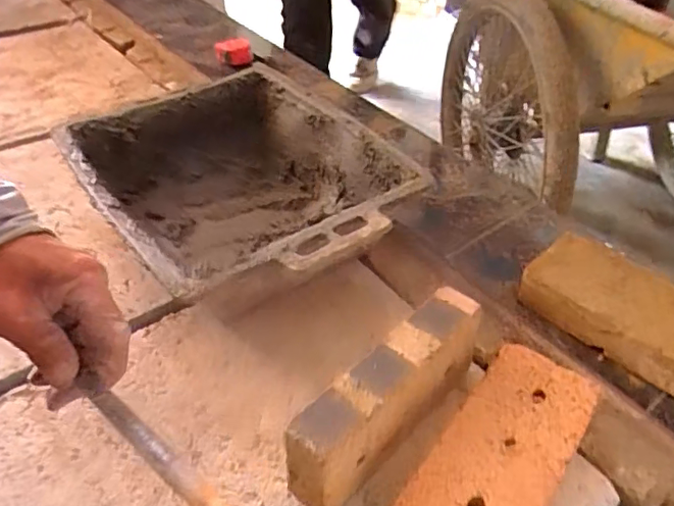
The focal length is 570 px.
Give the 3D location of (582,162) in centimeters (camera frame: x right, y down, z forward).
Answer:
(85.3, -31.4, 193.8)

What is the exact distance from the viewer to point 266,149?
0.941m

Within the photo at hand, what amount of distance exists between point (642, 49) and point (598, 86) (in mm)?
160

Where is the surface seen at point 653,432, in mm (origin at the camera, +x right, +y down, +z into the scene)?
(330, 187, 578)

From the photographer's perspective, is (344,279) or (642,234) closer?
(344,279)

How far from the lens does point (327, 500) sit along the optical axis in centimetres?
50.5

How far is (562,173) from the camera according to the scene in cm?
111.9

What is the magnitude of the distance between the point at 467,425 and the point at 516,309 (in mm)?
219

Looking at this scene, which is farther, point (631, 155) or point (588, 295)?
point (631, 155)

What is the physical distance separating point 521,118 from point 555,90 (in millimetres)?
226

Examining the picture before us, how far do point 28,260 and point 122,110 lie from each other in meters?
0.564

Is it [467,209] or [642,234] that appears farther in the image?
[642,234]

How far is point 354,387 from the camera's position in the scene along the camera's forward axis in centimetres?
51.6

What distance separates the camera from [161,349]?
2.285 ft

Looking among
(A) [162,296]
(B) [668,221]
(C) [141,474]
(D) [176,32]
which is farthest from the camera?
(B) [668,221]

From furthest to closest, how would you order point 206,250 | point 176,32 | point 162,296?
1. point 176,32
2. point 206,250
3. point 162,296

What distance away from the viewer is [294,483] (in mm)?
519

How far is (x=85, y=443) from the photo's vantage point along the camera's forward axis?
0.601 m

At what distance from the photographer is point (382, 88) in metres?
2.193

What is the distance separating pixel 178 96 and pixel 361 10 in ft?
3.847

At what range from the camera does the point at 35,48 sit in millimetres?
1269

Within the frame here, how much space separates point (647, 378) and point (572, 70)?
77.6 centimetres

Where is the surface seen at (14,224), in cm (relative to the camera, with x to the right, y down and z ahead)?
(-20.2, -1.8, 37.5)
